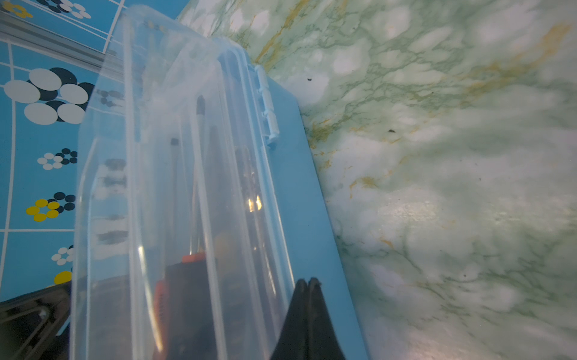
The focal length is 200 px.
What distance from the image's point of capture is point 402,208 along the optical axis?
0.14m

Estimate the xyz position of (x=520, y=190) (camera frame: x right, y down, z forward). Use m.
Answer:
(0.113, 0.008, 0.106)

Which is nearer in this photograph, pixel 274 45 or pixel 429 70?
pixel 429 70

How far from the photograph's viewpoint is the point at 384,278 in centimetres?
14.2

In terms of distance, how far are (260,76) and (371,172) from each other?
10.0 centimetres

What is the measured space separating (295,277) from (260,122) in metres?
0.08

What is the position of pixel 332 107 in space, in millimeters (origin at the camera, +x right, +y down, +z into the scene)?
(25, -54, 174)

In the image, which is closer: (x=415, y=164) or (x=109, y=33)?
(x=415, y=164)

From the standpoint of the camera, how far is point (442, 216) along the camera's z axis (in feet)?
0.41

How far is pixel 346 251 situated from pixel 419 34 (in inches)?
6.15

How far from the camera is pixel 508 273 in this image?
0.349 ft

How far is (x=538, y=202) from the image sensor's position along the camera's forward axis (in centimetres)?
10.2

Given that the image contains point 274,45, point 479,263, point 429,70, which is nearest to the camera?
point 479,263

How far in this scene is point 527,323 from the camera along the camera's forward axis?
0.332 ft

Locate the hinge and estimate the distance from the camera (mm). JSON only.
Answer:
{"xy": [267, 103], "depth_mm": 124}

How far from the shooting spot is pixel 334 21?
7.06 inches

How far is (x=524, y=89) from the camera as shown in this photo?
0.11 metres
